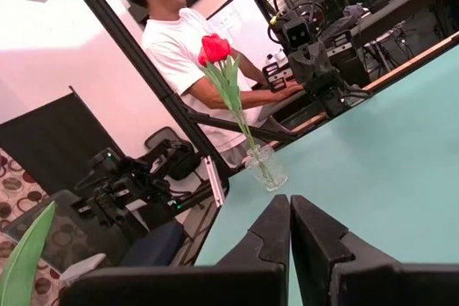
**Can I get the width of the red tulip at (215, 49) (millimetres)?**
The span of the red tulip at (215, 49) from edge to edge is 59 millimetres.

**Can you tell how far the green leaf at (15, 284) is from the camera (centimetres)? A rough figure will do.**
From the viewpoint of this photo, the green leaf at (15, 284) is 15 centimetres away.

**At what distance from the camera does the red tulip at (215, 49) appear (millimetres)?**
The distance between the lens and the red tulip at (215, 49) is 577 millimetres.

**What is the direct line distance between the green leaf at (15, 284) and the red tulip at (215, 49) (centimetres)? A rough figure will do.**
As the crow flies, the green leaf at (15, 284) to the red tulip at (215, 49) is 51 centimetres.

